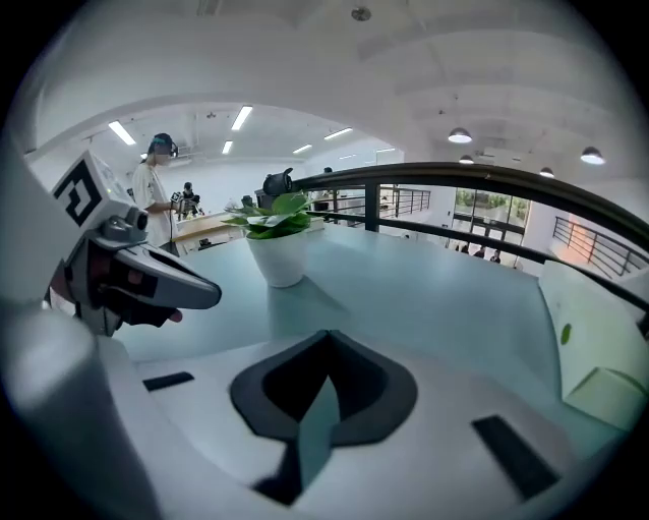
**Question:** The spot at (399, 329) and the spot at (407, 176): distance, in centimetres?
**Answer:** 53.5

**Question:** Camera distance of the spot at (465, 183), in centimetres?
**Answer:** 33.7

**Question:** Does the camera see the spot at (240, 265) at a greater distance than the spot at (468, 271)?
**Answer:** Yes.

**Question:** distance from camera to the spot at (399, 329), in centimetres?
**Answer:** 17.1

